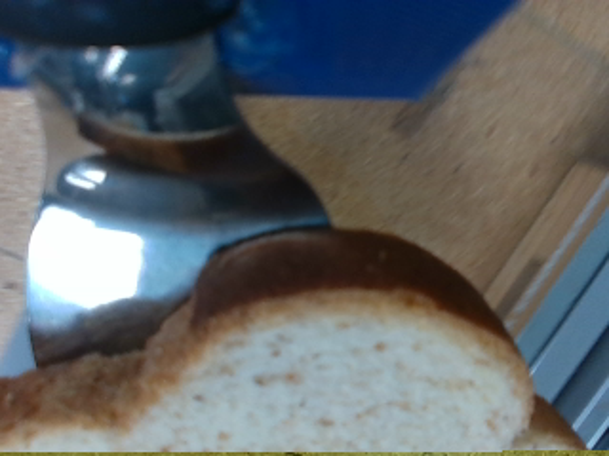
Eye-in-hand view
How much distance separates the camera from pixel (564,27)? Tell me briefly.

The depth of pixel (564,27) is 0.244 m.

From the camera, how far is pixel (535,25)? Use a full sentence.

The distance from the camera to pixel (535,25) comes out to 0.242 m.

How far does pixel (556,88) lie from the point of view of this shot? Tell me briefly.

Pixel (556,88) appears at a camera distance of 0.251 m.

